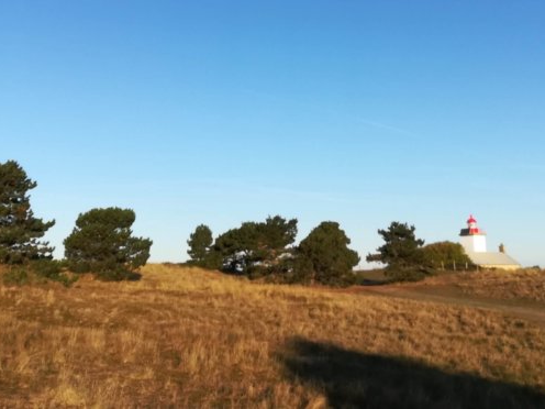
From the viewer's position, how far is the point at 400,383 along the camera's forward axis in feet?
34.5

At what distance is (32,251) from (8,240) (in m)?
1.15

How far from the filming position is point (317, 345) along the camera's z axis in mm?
14327

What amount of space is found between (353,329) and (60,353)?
33.8 ft

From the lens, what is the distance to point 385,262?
49.1 m

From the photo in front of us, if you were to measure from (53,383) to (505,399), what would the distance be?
7.43 metres

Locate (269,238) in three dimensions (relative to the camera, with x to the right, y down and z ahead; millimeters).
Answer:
(-197, 2697, 46350)

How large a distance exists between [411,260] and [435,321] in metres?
27.7

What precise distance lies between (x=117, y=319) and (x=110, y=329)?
5.24ft

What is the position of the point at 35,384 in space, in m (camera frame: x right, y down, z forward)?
(-3.39, 2.58, 8.42)

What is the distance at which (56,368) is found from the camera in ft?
31.0

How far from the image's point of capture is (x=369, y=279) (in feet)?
196

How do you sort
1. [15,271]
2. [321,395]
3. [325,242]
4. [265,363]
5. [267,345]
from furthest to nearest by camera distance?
1. [325,242]
2. [15,271]
3. [267,345]
4. [265,363]
5. [321,395]

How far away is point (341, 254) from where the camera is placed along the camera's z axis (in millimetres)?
43400

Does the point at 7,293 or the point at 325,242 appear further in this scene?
the point at 325,242

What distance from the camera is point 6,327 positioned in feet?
41.6

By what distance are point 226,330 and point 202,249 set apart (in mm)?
41492

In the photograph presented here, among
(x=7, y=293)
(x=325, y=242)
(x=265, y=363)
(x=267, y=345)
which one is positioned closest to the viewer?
(x=265, y=363)

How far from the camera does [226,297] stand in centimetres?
2513

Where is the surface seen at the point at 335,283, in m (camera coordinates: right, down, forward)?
(4.73, 5.87, 42.92)

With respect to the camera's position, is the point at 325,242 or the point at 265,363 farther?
the point at 325,242

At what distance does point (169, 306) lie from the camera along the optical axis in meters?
19.7

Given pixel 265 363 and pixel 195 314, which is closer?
pixel 265 363
